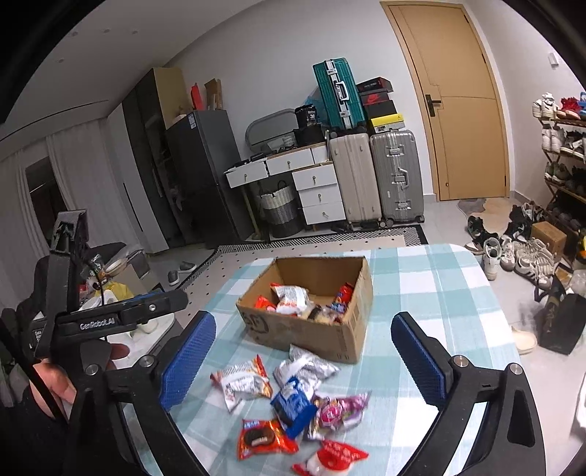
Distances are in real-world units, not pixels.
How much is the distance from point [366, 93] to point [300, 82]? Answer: Approximately 0.78 m.
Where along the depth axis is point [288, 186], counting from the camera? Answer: Approximately 2.15 m.
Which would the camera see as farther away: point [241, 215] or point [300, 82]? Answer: Point [241, 215].
